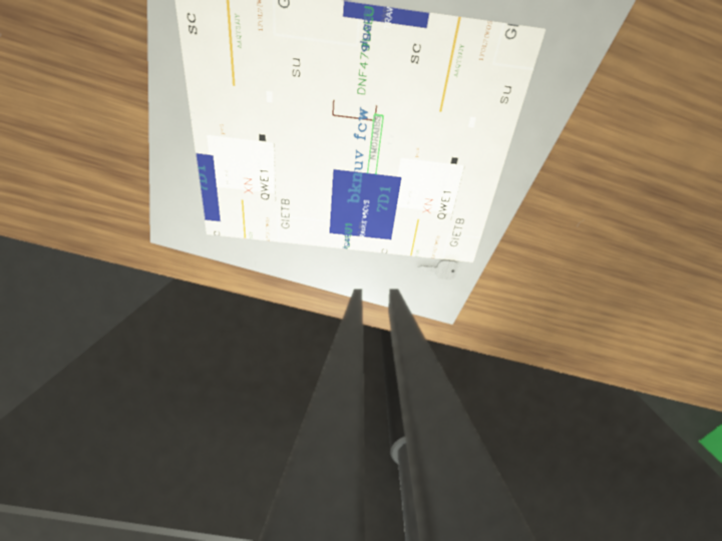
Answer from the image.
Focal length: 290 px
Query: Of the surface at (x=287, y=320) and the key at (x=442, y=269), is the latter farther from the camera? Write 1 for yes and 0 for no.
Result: 0
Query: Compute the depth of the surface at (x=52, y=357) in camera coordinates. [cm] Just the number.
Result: 128.9
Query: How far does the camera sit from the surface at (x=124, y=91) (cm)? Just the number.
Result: 26.0
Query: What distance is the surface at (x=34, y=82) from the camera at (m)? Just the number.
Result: 0.258
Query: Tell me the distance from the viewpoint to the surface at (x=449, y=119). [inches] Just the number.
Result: 10.5
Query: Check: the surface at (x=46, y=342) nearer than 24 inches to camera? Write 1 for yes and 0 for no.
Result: 0
